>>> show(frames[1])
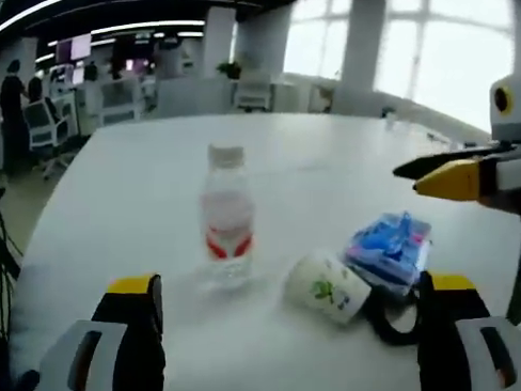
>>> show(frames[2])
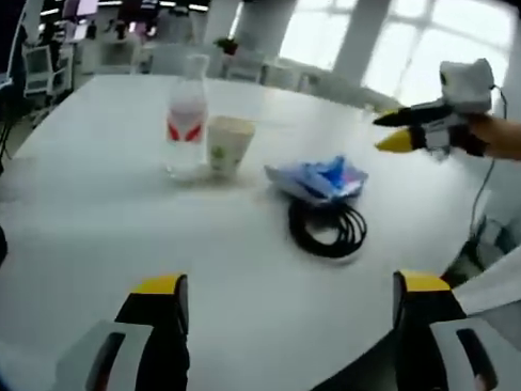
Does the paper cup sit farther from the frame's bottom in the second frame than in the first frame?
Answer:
Yes.
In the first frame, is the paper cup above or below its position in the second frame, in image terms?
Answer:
Below.
